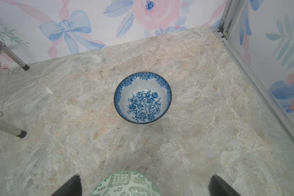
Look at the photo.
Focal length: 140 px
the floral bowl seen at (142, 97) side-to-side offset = Left 0.4 centimeters
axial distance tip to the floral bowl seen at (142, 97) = 23.6 centimeters
